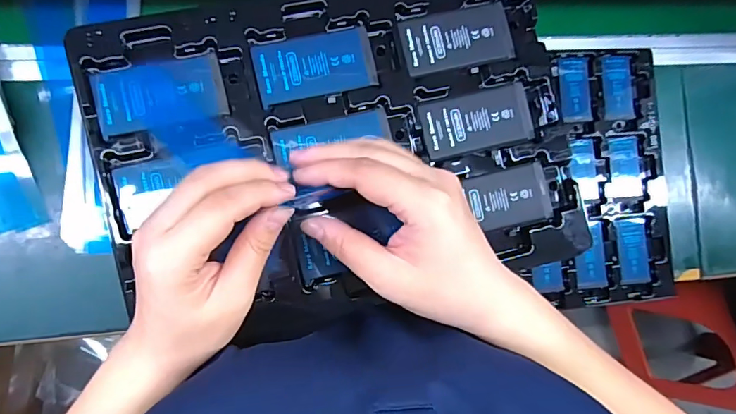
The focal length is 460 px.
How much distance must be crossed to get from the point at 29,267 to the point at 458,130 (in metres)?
0.48

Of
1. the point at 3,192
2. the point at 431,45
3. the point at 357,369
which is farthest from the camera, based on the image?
the point at 3,192

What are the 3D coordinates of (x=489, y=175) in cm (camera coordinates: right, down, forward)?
(8.8, -2.3, 35.5)

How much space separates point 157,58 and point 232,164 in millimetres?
126

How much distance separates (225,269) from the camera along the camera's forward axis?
235mm

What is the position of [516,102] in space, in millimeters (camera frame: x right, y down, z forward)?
(109, -78, 362)

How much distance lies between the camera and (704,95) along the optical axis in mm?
703

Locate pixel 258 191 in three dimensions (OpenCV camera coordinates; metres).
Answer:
(-0.056, -0.008, 0.223)

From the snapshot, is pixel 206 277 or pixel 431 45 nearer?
pixel 206 277

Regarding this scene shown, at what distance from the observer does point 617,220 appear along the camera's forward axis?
634mm

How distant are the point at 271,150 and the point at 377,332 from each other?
5.50 inches

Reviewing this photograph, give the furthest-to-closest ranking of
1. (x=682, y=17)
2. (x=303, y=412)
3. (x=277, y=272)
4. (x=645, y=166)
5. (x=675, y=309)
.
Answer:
(x=675, y=309)
(x=682, y=17)
(x=645, y=166)
(x=277, y=272)
(x=303, y=412)

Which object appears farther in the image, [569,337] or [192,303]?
[569,337]

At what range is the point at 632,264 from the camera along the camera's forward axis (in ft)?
2.10

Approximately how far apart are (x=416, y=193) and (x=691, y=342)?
1596mm

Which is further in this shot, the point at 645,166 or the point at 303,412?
the point at 645,166

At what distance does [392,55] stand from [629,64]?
452mm

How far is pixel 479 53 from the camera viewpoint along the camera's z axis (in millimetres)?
354

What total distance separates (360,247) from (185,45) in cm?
18.2

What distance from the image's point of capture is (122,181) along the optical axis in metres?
0.28

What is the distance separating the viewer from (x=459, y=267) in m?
0.24

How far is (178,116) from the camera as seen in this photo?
295 mm

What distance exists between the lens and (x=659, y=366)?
4.885ft
